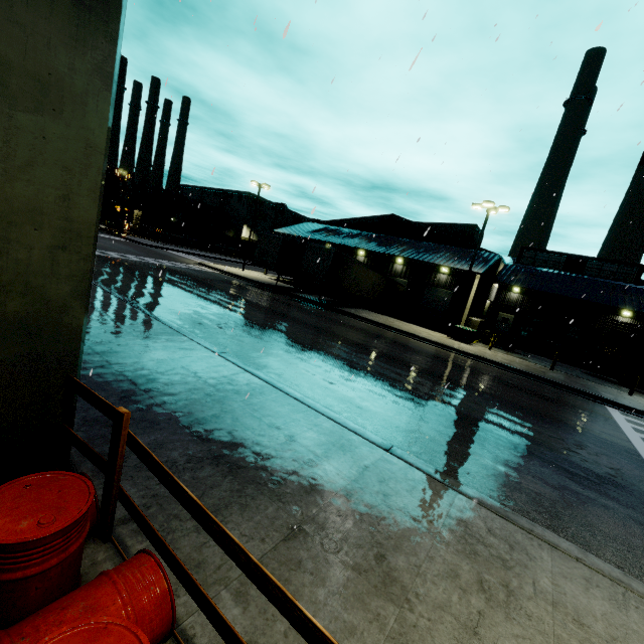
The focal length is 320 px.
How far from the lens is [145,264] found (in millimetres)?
24359

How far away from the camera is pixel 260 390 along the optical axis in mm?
6945

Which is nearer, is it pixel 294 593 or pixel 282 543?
pixel 294 593

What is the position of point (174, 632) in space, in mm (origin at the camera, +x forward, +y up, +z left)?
(2396, -2310, 1097)

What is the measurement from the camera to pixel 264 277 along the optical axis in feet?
120

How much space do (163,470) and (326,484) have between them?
8.72 ft

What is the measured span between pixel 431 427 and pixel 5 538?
773cm

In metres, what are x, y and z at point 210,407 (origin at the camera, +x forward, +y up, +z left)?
(5.78, -1.53, 1.99)

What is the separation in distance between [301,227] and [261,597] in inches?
1585

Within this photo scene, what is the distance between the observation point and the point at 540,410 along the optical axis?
12.0 metres

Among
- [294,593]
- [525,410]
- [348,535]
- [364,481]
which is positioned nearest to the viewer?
[294,593]

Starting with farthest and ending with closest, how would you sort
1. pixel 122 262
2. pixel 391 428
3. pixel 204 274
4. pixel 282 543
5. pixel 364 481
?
pixel 204 274 > pixel 122 262 > pixel 391 428 > pixel 364 481 > pixel 282 543

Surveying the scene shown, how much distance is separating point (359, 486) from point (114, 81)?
5.42m

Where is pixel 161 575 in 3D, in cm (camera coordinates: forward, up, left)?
(229, -180, 114)

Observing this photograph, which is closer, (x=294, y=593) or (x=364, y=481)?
(x=294, y=593)

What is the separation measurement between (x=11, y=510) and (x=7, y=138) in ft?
8.80

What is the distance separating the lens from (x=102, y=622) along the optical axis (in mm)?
1628

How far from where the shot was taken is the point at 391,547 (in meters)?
3.71

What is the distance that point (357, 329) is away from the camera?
63.5ft

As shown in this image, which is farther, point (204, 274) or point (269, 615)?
point (204, 274)

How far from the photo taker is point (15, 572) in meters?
1.95

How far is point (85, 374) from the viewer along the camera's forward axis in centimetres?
579

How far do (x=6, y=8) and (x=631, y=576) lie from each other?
9.18m
